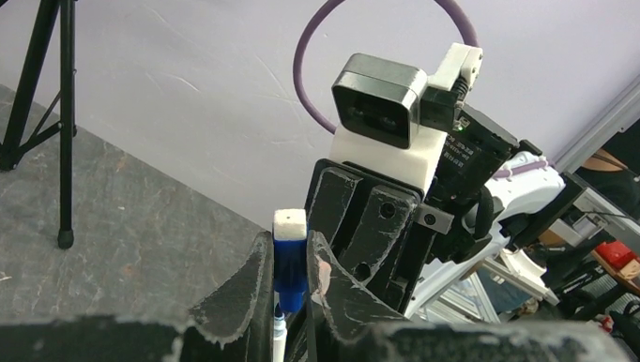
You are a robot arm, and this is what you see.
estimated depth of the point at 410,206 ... 197 mm
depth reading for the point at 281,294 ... 144 mm
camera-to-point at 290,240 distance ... 133 mm
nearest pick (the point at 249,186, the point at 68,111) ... the point at 68,111
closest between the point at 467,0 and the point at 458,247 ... the point at 458,247
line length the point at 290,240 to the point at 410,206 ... 83 mm
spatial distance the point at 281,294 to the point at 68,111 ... 438 mm
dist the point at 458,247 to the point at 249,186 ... 535 mm
